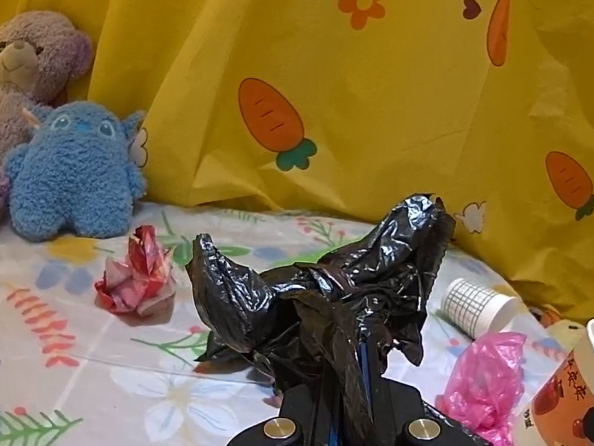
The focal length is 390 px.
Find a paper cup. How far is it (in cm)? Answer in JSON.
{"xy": [477, 309], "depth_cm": 42.2}
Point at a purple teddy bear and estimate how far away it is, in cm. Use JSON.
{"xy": [46, 55], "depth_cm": 38.0}
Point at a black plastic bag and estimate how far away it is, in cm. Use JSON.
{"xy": [290, 312], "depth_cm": 14.1}
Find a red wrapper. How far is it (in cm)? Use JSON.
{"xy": [139, 286], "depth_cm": 29.6}
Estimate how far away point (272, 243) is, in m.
0.52
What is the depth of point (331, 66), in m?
0.54
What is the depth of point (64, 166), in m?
0.36
